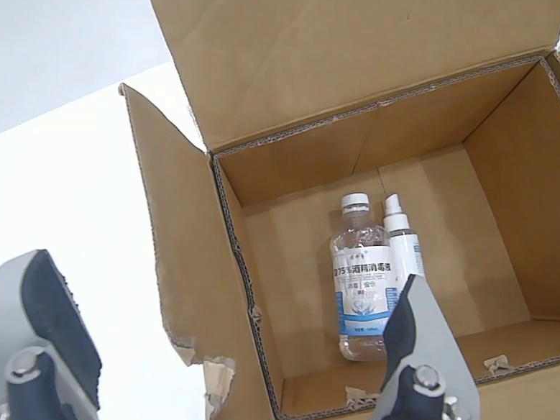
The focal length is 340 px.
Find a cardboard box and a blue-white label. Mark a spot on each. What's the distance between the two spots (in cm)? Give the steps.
Cardboard box: pixel (381, 52), depth ≈ 26.1 cm
Blue-white label: pixel (365, 274), depth ≈ 35.7 cm
Gap across the image ≈ 17.8 cm
Depth gap = 35.7 - 26.1 = 9.6 cm
Distance = sqrt(gap across the image^2 + depth gap^2) = sqrt(17.8^2 + 9.6^2) = 20.2 cm
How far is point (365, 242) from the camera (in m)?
0.365
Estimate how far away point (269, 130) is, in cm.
29.5
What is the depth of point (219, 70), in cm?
26.1
